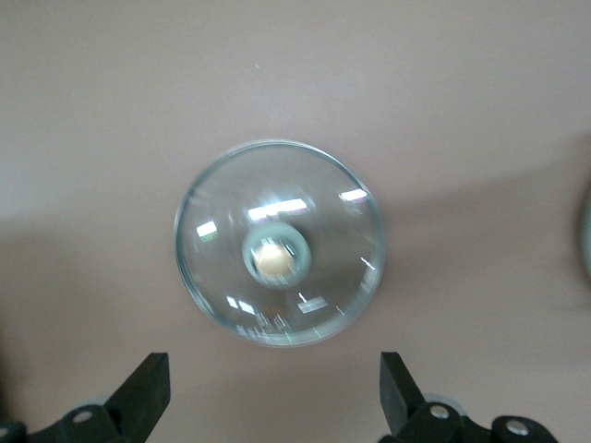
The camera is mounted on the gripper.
1. Give the pixel coordinates of the lid.
(x=279, y=242)
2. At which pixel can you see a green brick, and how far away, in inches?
Not visible.
